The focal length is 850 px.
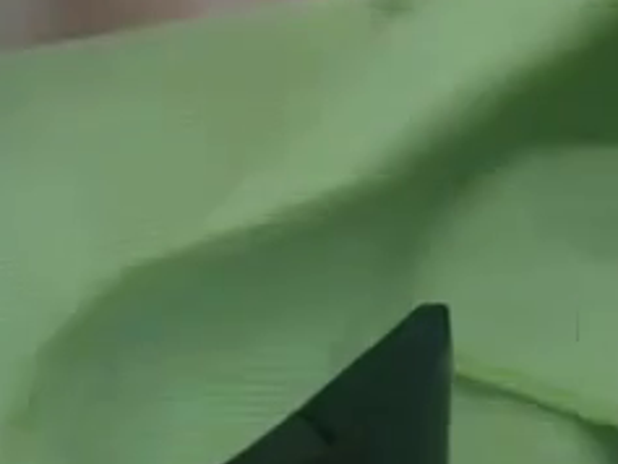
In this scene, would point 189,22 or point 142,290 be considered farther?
point 189,22

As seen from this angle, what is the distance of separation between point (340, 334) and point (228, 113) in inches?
2.40

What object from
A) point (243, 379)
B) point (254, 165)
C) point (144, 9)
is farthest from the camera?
point (144, 9)

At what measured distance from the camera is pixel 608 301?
0.176m

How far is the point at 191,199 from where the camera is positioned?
19.2 centimetres

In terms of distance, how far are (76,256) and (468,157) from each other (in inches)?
3.36

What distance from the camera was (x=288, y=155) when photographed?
195 mm

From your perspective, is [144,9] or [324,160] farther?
[144,9]

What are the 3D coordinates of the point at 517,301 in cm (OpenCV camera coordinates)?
(4.4, 1.5, 17.7)

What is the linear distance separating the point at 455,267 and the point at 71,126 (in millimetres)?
91

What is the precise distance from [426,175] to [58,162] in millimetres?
80

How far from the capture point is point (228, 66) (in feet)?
0.684

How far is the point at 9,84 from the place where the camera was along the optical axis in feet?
0.675

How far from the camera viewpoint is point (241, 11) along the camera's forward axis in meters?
0.216

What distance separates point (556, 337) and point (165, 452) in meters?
0.080

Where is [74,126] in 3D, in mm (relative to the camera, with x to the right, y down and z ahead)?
(-51, -24, 201)

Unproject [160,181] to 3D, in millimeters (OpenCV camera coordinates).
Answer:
(-32, -11, 194)

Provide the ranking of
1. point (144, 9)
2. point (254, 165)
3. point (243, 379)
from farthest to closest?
point (144, 9), point (254, 165), point (243, 379)

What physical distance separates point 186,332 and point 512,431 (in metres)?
0.067

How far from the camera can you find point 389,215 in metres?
0.184

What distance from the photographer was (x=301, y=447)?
0.069m

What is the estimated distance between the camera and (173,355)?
17.4 centimetres
